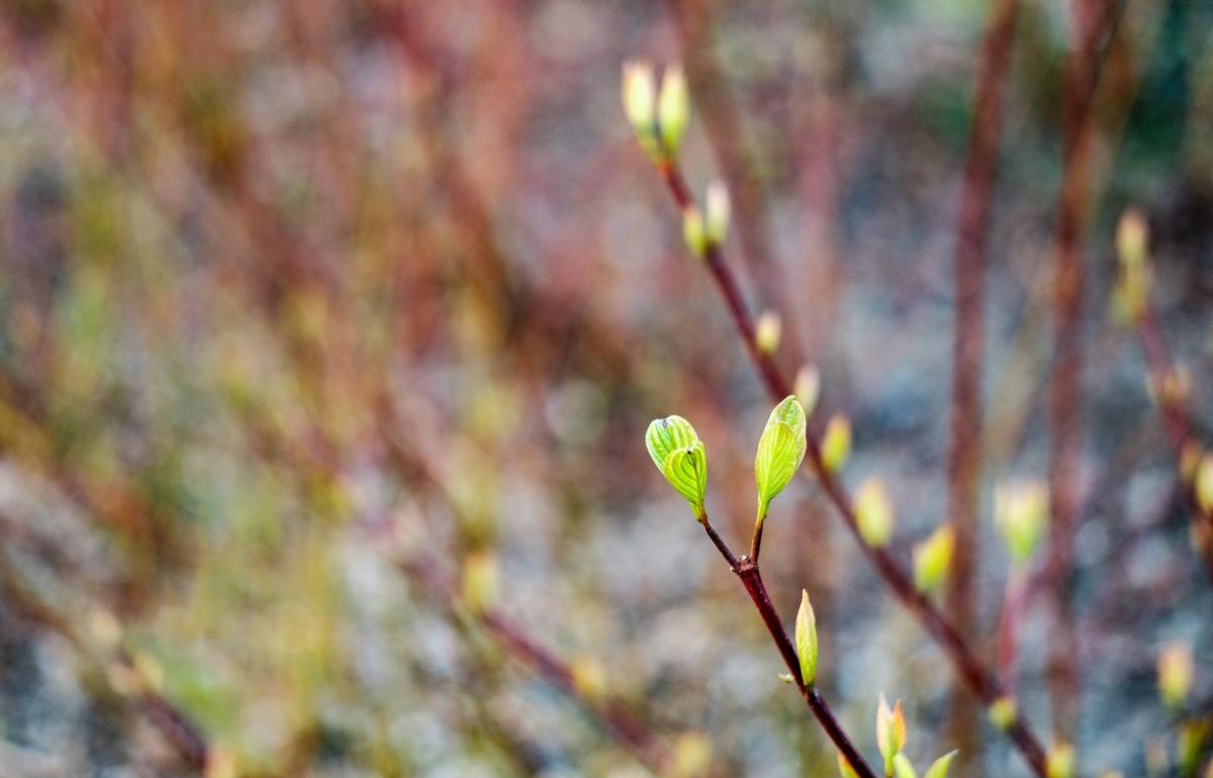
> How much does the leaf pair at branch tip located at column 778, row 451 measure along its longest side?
The physical length of the leaf pair at branch tip located at column 778, row 451 comes to roughly 0.021 m.
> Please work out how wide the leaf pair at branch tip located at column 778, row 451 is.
The real-world width of the leaf pair at branch tip located at column 778, row 451 is close to 0.008 m.
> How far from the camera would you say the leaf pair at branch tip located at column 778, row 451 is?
The leaf pair at branch tip located at column 778, row 451 sits 0.250 m from the camera.
